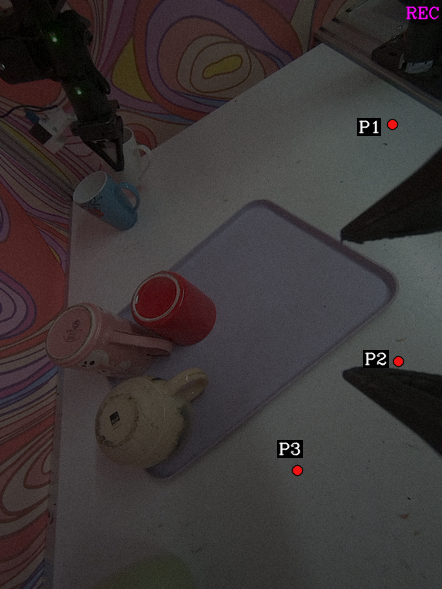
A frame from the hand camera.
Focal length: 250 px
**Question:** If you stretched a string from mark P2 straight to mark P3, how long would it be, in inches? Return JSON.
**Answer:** {"estimate_in": 6.2}

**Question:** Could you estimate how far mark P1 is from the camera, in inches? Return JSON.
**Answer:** {"estimate_in": 16.1}

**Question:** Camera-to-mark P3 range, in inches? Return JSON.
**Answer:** {"estimate_in": 10.2}

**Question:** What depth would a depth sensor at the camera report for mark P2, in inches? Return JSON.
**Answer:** {"estimate_in": 10.6}

